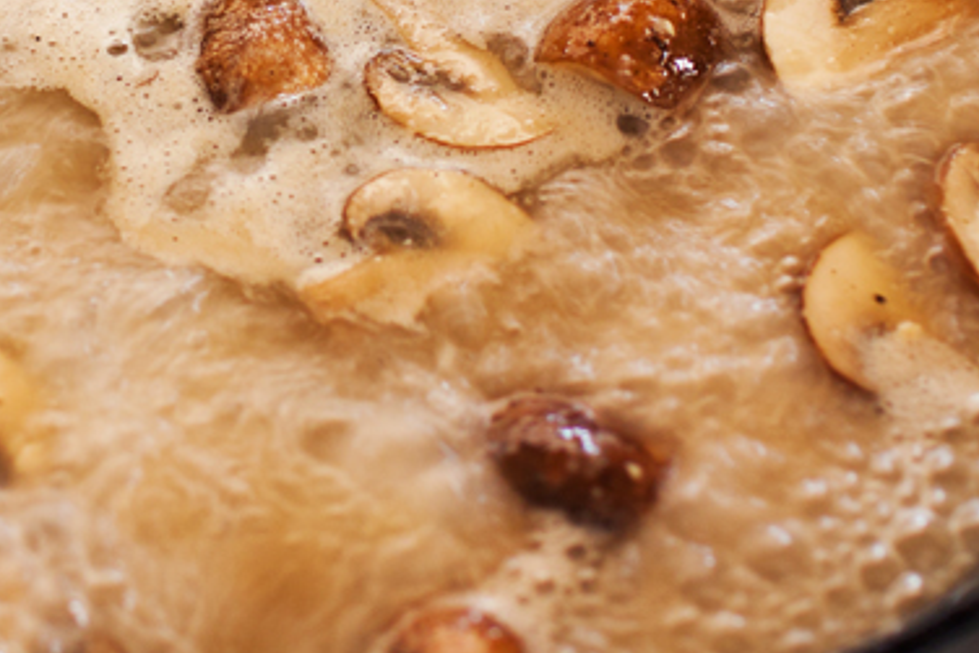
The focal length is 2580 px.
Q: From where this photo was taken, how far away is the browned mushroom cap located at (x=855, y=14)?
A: Approximately 0.379m.
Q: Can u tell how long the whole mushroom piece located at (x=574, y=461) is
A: Approximately 0.023m.
